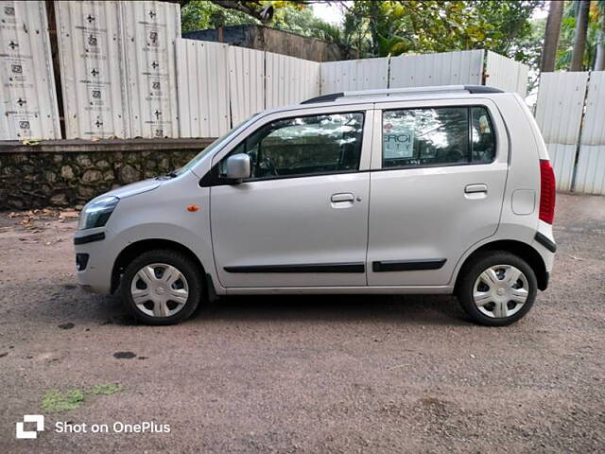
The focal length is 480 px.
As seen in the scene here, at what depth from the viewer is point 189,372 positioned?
335 cm

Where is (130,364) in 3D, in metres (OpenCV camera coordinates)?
(-1.23, 0.99, 3.46)

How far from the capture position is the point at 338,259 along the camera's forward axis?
3953 mm

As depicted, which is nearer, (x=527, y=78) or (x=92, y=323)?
(x=92, y=323)

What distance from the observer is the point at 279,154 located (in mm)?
4012

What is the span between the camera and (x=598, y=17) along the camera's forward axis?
18.8 metres

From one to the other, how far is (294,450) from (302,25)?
25.9 metres

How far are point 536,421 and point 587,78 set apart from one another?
927 centimetres

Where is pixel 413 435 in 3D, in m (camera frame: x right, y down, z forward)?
(0.62, 1.16, 2.69)

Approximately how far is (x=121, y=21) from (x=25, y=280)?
4.84 metres

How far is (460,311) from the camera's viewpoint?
444 cm

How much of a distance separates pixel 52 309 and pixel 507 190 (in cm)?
415

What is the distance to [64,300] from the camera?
470 centimetres

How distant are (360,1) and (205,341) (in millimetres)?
11483

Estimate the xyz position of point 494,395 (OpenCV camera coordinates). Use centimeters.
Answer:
(123, 108, 308)

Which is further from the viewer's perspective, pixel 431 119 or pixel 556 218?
pixel 556 218

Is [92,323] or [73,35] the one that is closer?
[92,323]

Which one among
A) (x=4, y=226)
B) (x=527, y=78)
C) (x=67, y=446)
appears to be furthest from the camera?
(x=527, y=78)

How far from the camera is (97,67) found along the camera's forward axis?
25.8 feet

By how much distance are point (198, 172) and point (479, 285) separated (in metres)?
2.51

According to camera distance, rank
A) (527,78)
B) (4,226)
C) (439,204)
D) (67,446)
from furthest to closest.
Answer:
1. (527,78)
2. (4,226)
3. (439,204)
4. (67,446)

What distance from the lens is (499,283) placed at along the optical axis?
13.0ft

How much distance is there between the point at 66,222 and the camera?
7543 millimetres
